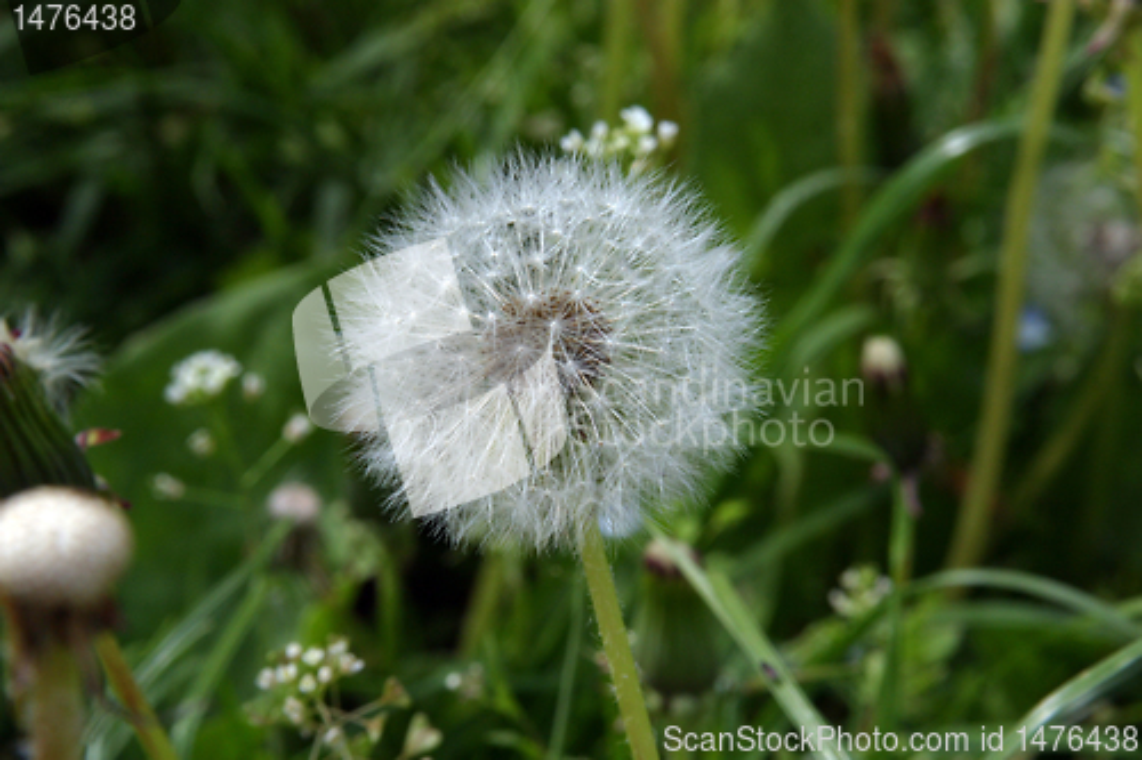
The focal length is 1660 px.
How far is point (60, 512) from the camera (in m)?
0.14
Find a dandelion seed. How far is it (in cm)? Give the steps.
Position in the image: (574, 320)
Edge pixels: (391, 503), (706, 220)
Apparent size = √((706 - 391)² + (503 - 220)²) = 423 px
Actual size ≈ 4.6 cm
Distance from the camera = focal length × actual size / apparent size = 1660 × 4.6 / 423 = 18.1 cm
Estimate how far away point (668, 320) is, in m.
0.18
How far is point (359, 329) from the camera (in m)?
0.19
